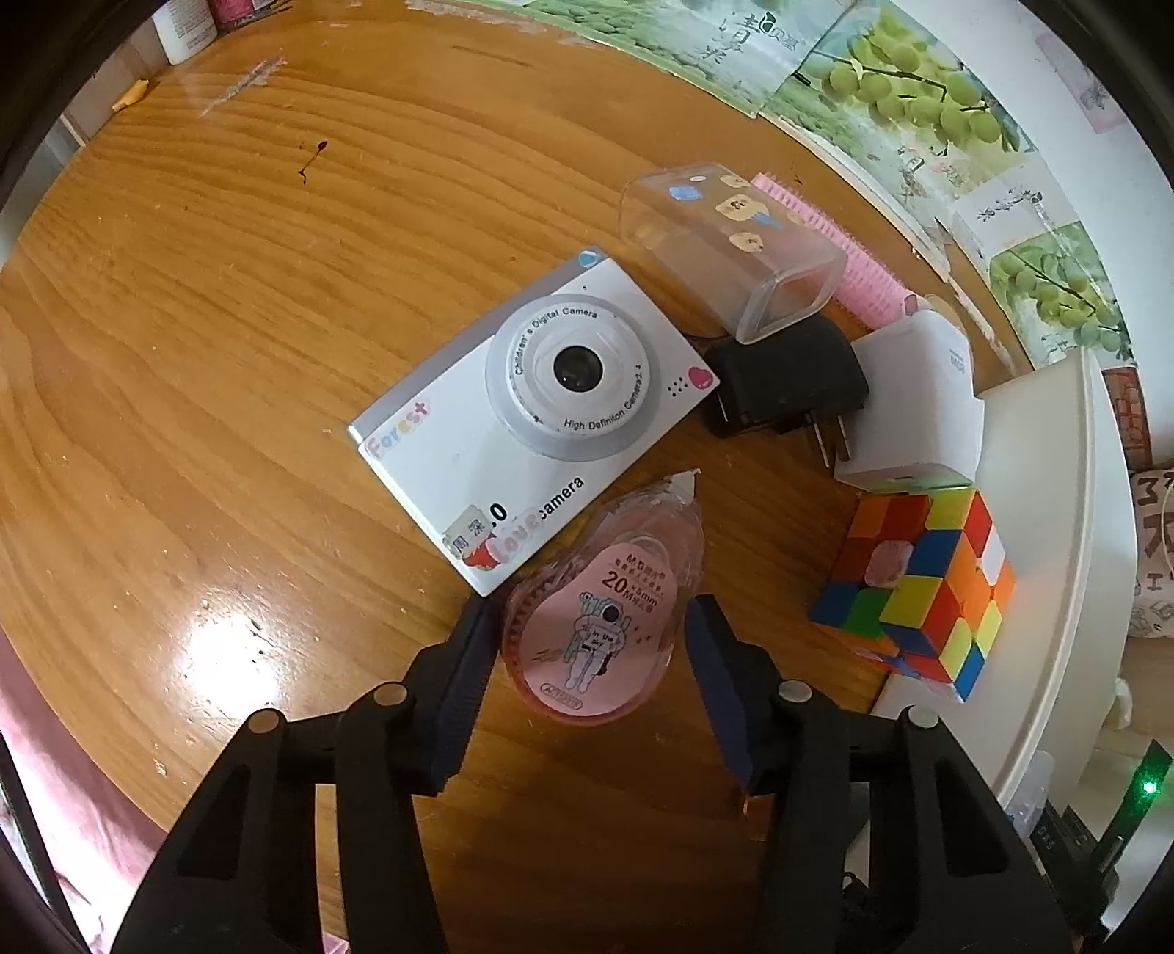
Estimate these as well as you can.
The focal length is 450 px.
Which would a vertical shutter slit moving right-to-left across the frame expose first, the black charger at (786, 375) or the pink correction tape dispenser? the black charger
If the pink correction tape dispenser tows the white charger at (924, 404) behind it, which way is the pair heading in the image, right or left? left
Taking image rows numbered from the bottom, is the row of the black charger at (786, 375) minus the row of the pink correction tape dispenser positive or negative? positive
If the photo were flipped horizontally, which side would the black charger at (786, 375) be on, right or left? left
